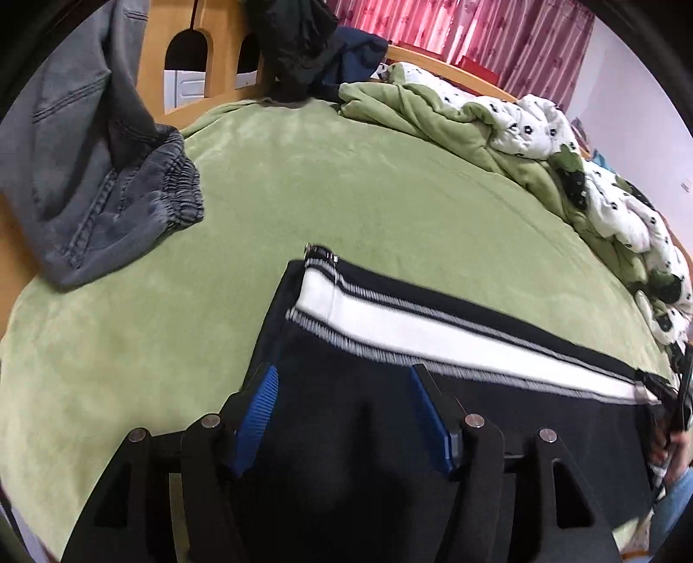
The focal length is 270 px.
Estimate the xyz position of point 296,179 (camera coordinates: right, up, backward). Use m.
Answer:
(-0.059, 0.156, -0.314)

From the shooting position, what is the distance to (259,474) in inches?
4.44

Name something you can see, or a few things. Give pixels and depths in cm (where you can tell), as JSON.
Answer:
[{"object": "black pants", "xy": [434, 454]}, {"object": "green bed", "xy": [347, 195], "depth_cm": 31.3}]

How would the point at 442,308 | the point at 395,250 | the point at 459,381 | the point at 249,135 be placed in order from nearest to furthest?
the point at 459,381 < the point at 442,308 < the point at 395,250 < the point at 249,135

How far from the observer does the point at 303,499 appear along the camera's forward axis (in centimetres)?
10.9

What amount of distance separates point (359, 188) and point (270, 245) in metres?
0.164

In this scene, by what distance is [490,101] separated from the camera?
469 millimetres

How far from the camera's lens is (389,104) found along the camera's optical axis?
552 millimetres

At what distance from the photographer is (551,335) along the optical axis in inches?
8.57

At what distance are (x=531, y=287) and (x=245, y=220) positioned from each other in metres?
0.358

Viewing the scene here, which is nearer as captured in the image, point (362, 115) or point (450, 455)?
point (450, 455)

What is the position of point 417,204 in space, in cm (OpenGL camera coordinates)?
(10.2, 13.3, -33.9)

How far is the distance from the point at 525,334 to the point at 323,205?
0.252 m

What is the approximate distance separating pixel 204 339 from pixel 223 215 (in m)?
0.143

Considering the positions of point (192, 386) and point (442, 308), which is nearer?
point (192, 386)

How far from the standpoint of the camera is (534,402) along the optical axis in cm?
17.3

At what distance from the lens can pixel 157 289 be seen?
175 mm

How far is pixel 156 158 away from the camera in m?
0.228
